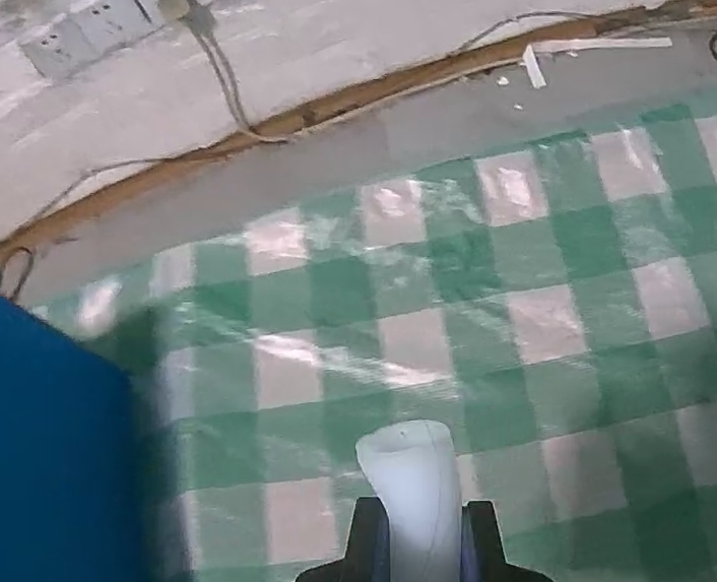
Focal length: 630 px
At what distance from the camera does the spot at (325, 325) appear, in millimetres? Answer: It's about 289 millimetres away.
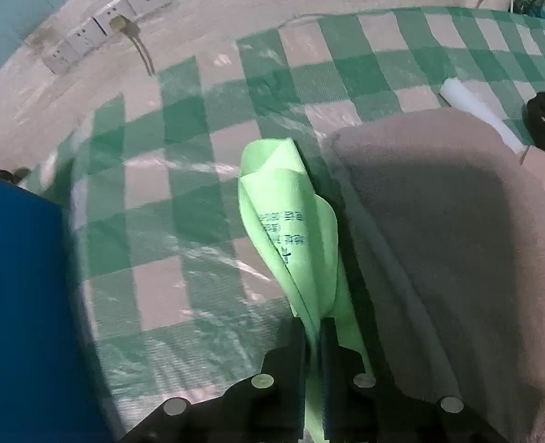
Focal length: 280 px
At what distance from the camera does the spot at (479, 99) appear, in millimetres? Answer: It's about 149 millimetres away.
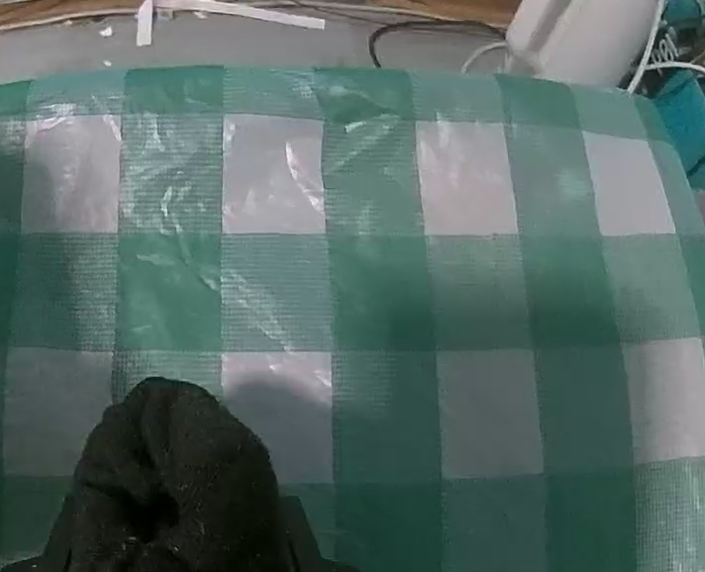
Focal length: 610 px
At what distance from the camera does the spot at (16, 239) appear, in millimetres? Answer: It's about 156 millimetres away.
